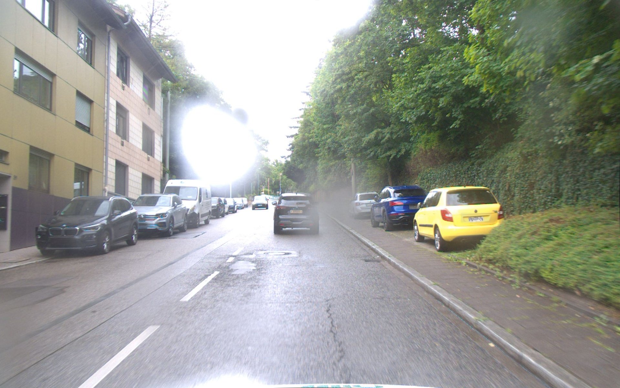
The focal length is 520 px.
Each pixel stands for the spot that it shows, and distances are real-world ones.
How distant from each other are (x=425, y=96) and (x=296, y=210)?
20.5 ft

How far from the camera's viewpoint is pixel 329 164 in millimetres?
61121

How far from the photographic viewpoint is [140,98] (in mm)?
28498

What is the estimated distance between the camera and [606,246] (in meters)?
6.72

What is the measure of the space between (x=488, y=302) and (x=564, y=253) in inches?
57.8

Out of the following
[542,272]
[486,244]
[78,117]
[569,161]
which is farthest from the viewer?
[78,117]

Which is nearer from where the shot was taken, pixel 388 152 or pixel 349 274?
pixel 349 274

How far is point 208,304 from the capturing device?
724 centimetres

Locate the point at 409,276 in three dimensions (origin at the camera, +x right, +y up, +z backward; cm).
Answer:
(178, -154, -980)

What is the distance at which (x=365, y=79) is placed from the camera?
32.1 m

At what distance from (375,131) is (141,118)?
13.4m

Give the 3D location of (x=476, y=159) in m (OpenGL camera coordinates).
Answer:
(6.14, 1.13, -19.86)

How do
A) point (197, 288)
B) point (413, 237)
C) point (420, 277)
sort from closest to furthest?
point (197, 288) < point (420, 277) < point (413, 237)

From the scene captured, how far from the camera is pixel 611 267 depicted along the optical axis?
20.1 ft

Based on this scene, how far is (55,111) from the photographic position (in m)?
18.7

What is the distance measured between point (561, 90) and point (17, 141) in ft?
50.1

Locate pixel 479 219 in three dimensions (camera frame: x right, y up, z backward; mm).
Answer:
(3845, -644, -12211)

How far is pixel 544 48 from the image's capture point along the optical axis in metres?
8.22

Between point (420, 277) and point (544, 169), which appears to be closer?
point (420, 277)

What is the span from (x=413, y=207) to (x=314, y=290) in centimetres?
1145

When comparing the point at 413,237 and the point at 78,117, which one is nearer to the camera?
the point at 413,237

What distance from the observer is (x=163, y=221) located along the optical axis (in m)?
20.7

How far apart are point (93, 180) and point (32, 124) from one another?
17.3 ft
